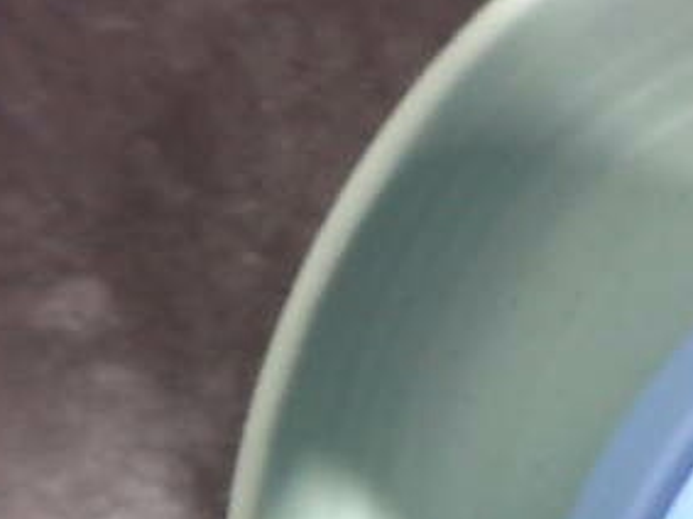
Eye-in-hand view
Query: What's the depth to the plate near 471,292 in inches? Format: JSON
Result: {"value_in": 6.2}
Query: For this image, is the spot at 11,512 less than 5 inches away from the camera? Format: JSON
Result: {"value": false}
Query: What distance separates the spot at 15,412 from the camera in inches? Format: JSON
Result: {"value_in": 6.1}
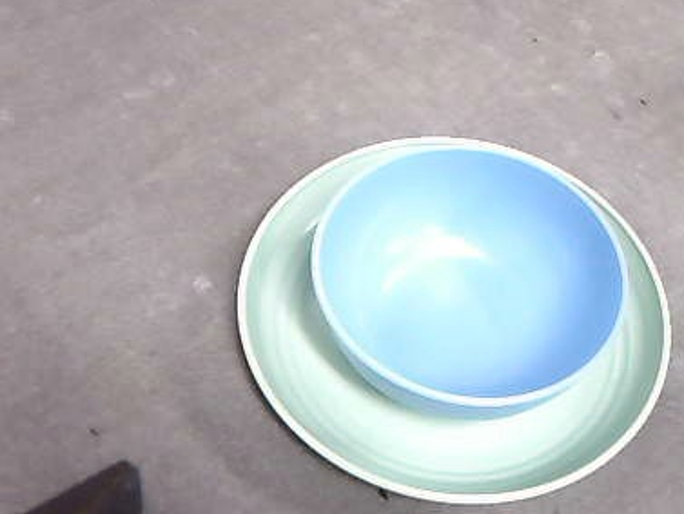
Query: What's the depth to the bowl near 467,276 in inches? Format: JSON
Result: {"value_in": 16.1}
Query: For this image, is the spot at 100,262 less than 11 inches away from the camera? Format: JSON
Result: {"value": false}
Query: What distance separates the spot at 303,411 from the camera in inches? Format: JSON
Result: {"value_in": 14.4}
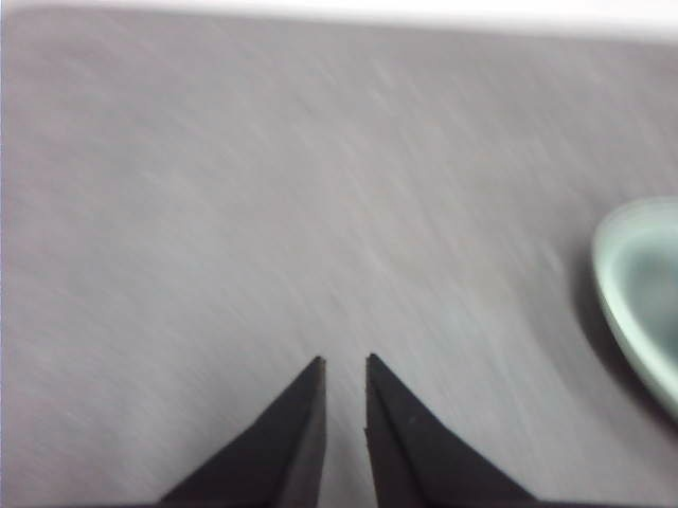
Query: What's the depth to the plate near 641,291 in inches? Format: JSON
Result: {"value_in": 11.9}
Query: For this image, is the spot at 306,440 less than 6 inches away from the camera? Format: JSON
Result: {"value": true}
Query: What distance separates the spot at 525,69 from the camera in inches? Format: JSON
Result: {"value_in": 23.1}
